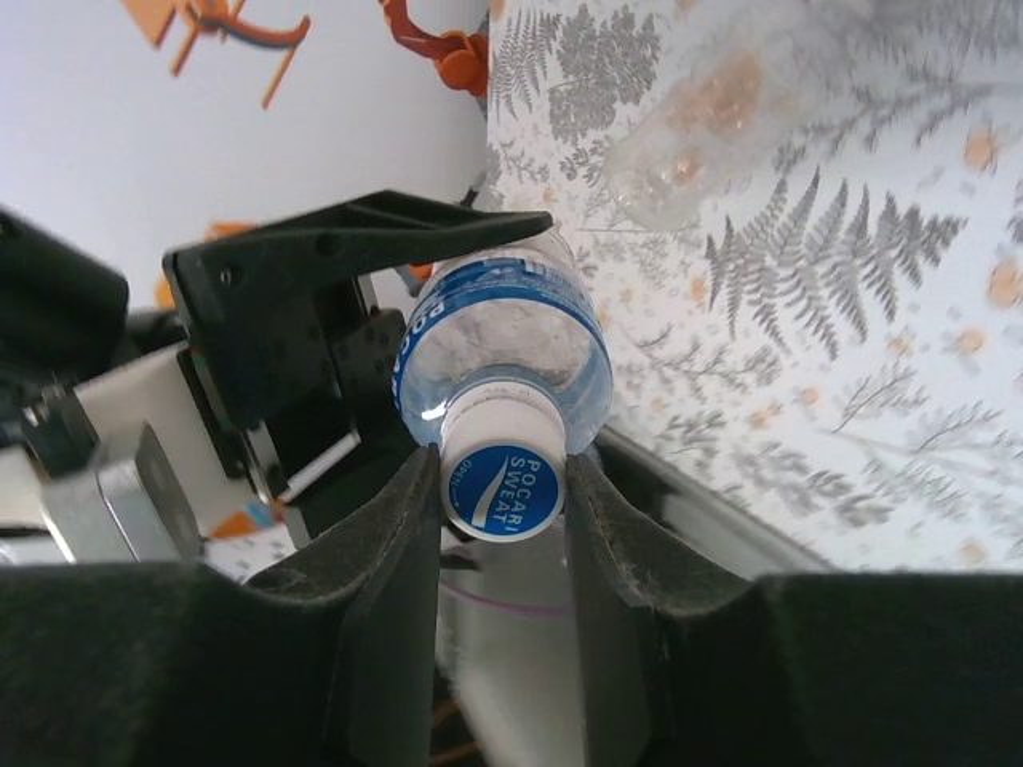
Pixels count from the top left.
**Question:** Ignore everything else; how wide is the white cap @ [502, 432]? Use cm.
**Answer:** around 2.6 cm

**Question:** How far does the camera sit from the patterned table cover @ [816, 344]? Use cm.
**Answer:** around 34.3 cm

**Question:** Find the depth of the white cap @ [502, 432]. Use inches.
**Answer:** around 5.2 in

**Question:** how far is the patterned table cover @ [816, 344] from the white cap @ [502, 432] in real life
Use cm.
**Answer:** around 27.1 cm

